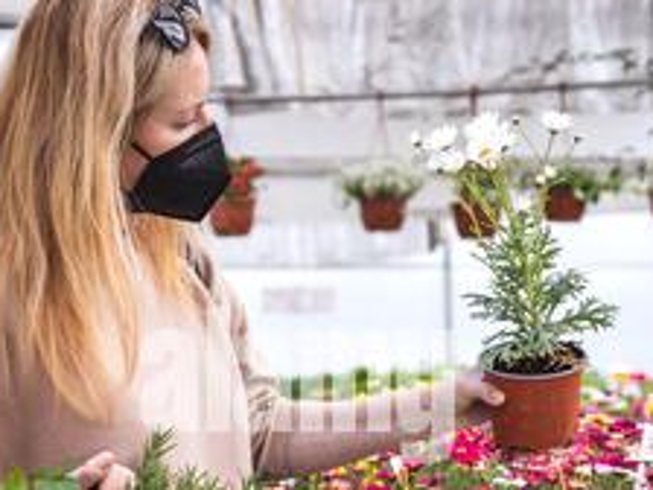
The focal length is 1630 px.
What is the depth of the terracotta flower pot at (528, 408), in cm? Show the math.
Edge pixels: (484, 379), (582, 379)
Actual span ~ 12.3 cm
Span in the image = 582 - 484 = 98 px
Depth = focal length * actual span / span in the image = 1630 * 12.3 / 98 = 204.6 cm
